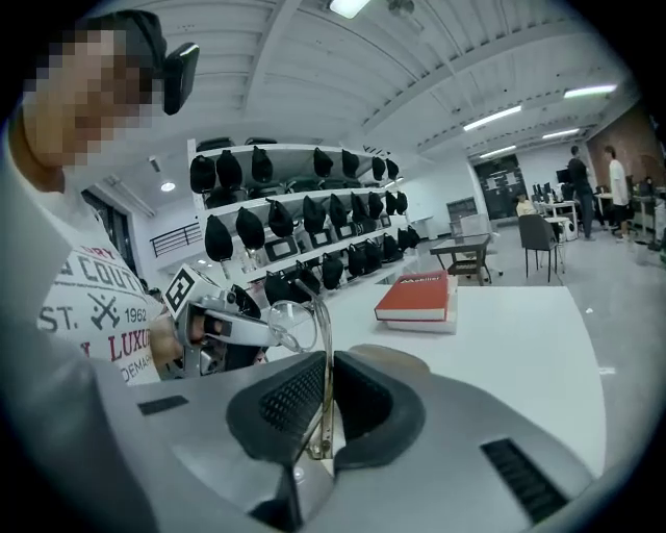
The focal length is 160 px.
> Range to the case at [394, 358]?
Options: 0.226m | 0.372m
0.226m
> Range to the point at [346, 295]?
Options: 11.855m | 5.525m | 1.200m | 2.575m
1.200m
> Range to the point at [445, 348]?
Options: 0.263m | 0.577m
0.263m
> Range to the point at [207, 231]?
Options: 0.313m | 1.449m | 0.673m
0.673m
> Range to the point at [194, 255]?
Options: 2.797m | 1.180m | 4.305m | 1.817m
4.305m
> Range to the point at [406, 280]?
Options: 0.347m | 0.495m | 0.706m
0.495m
